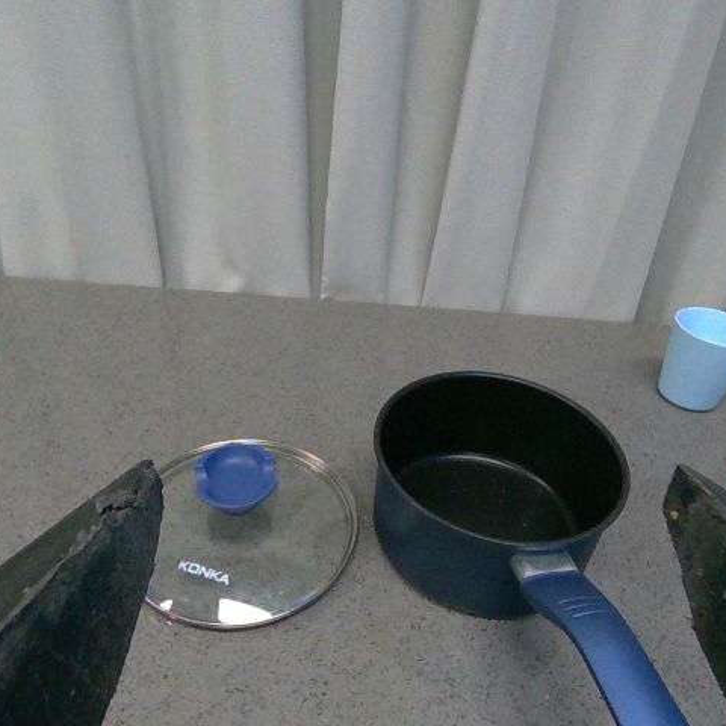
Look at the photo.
For alignment with the pot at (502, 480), the direction of travel is right.
For alignment with the lid at (257, 533), the direction of travel is left.
In the camera picture, the jaws need to travel toward the lid at (257, 533) by going down.
Along where the gripper points, the separation between its tips and the lid at (257, 533) is 23.8 centimetres.
